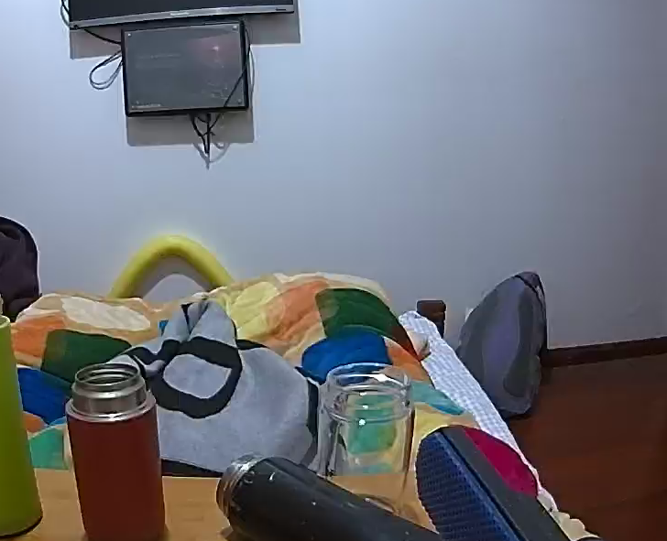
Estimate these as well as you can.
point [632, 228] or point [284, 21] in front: point [284, 21]
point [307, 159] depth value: 1.87 m
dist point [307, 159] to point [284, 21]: 0.47 m
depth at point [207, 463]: 0.56 m
